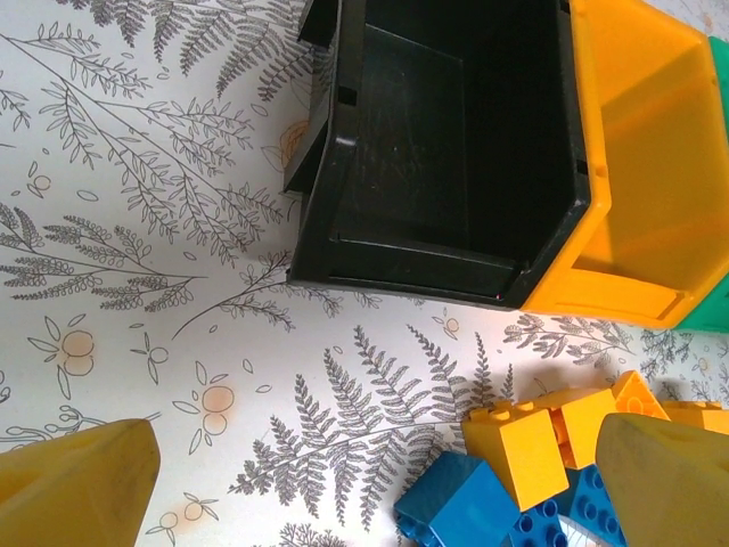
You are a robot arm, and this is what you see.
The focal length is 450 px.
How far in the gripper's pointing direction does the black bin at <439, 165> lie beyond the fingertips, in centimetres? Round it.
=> 19 cm
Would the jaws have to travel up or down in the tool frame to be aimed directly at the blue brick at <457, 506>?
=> down
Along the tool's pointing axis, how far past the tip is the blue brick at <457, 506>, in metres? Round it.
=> 0.06 m
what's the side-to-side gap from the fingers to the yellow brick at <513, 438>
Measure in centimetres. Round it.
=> 7 cm to the right
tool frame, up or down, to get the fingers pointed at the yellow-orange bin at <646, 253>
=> down
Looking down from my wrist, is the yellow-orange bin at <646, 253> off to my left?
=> no
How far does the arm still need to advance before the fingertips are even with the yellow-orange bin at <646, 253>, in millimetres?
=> 193 mm
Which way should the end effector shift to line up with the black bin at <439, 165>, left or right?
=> right
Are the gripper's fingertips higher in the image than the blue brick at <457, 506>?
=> yes
